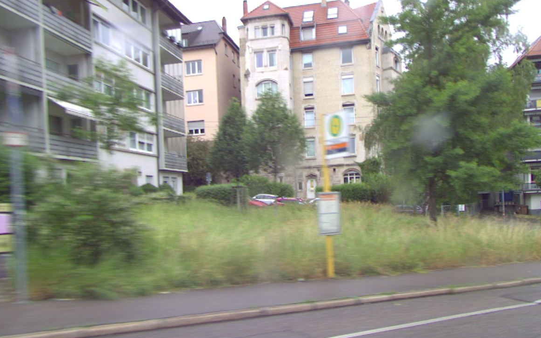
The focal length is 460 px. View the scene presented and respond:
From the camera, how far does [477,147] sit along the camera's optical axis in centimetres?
1728

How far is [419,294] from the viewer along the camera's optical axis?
8.68m

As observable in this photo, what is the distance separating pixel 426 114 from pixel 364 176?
1076 inches

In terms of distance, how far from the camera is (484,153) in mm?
16779

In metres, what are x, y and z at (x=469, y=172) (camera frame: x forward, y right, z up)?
(15.29, 6.54, -0.13)

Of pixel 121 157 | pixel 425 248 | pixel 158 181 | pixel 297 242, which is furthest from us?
pixel 158 181

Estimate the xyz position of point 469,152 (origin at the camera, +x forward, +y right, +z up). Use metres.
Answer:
(17.79, 7.60, 0.58)

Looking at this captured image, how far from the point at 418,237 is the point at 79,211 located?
8535 millimetres

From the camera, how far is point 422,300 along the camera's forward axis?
320 inches

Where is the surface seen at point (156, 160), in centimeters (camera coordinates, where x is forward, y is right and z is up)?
(3250, -811, 59)

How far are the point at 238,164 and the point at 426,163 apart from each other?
9233mm

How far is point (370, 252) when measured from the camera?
35.1ft

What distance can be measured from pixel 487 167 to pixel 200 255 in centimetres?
1059

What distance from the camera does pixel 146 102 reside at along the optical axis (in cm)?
1121

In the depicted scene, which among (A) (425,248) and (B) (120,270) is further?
(A) (425,248)

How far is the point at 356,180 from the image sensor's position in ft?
167

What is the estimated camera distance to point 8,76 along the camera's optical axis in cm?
659

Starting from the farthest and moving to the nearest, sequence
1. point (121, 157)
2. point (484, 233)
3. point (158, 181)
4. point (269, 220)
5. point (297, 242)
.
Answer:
1. point (158, 181)
2. point (121, 157)
3. point (269, 220)
4. point (484, 233)
5. point (297, 242)

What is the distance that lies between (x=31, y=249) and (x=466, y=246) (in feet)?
35.8

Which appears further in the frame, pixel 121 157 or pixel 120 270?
pixel 121 157

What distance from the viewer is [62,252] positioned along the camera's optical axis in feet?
24.0

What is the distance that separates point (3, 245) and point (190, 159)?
3964cm

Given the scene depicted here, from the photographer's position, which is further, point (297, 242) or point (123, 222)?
point (297, 242)
